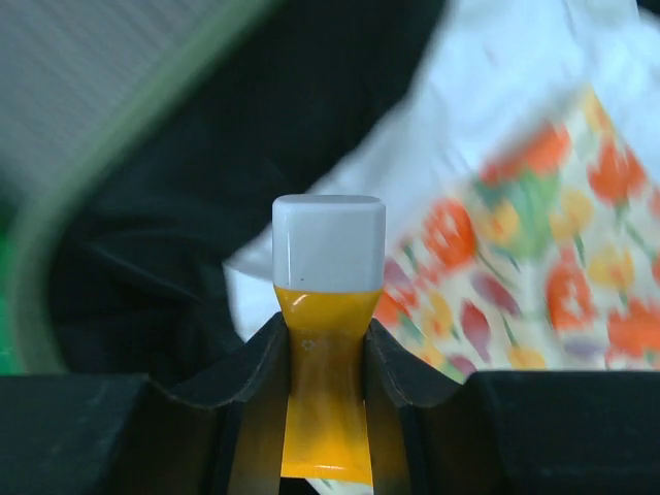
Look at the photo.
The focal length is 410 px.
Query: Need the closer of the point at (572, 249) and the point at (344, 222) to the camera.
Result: The point at (344, 222).
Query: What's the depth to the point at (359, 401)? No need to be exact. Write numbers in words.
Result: Twelve centimetres.
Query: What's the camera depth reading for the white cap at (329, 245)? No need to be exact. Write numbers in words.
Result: Twelve centimetres.
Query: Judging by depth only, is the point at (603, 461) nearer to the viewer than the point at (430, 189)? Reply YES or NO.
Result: YES.
